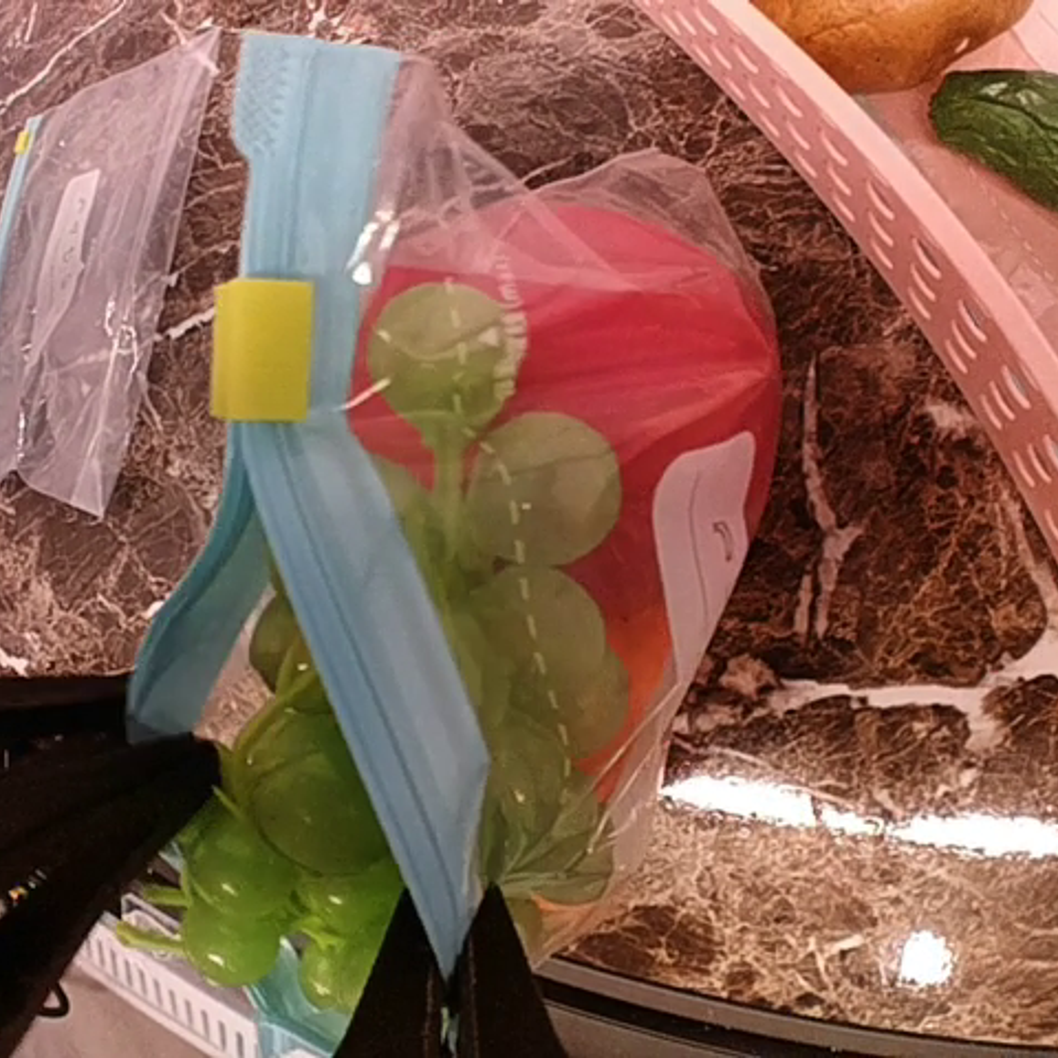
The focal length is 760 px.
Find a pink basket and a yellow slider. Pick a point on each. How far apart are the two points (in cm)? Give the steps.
Pink basket: at (911, 287), depth ≈ 14.1 cm
Yellow slider: at (263, 344), depth ≈ 7.2 cm
Gap across the image ≈ 12.7 cm
Depth gap = 14.1 - 7.2 = 6.9 cm
Straight-line distance = sqrt(gap across the image^2 + depth gap^2) = sqrt(12.7^2 + 6.9^2) = 14.5 cm
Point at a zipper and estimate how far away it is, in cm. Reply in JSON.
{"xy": [349, 574], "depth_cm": 7.3}
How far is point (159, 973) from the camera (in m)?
0.291
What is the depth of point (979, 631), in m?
0.155
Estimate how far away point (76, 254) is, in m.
0.326
